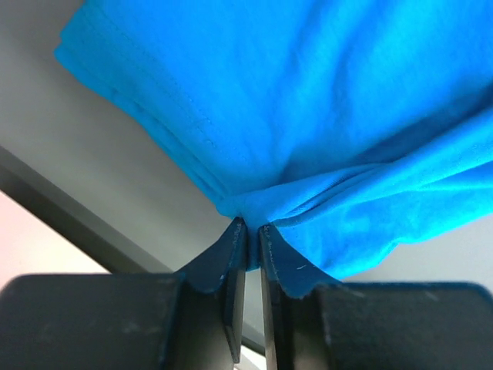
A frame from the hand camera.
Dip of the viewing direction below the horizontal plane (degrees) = 55
